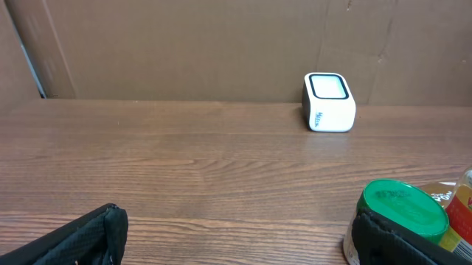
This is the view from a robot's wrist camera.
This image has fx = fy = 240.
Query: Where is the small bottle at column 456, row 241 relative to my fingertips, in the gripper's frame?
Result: right 19.0 centimetres, down 10.3 centimetres, forward 7.3 centimetres
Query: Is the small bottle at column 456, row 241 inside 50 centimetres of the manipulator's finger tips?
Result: yes
